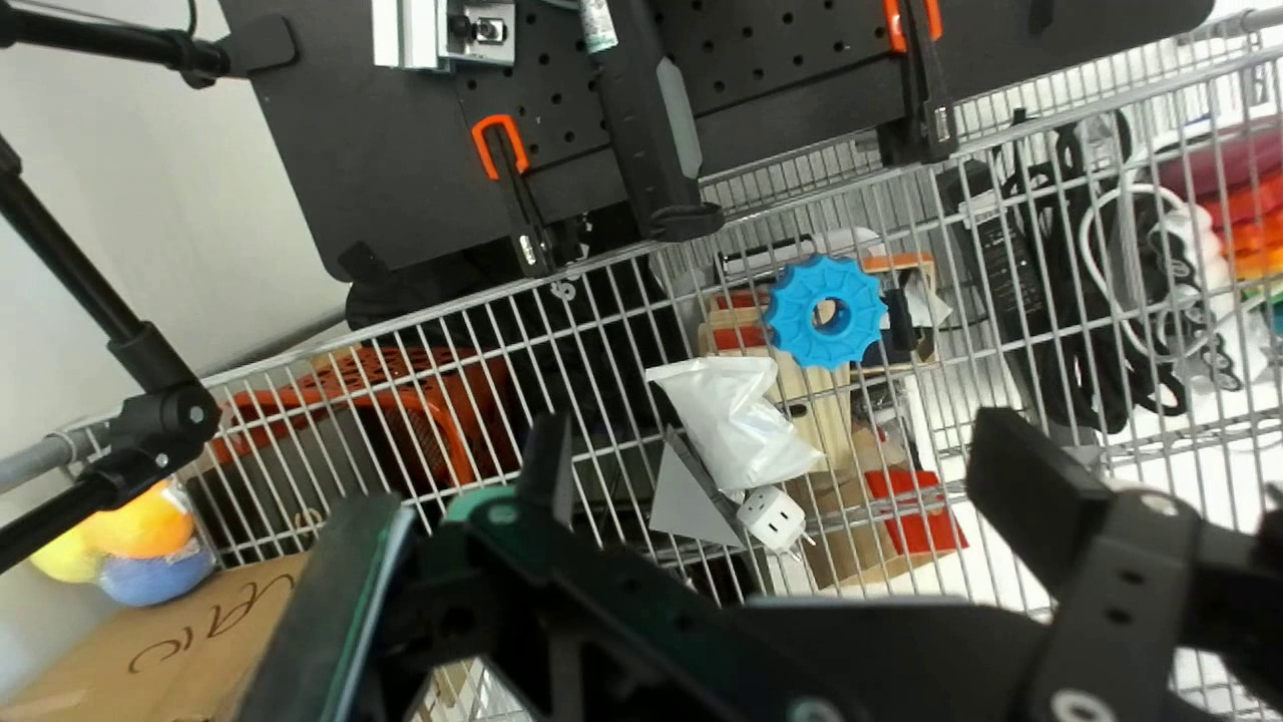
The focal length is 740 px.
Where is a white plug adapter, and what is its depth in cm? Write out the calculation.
Pixel: (772, 516)
Endpoints: (748, 495), (797, 540)
Size in pixels = sqrt((797 - 748)^2 + (540 - 495)^2) = 67 px
Actual size: about 5.3 cm
Distance = focal length * actual size / size in pixels = 740 * 5.3 / 67 = 58.5 cm
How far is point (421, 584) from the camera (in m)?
0.106
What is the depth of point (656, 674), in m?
0.081
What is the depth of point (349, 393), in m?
0.770
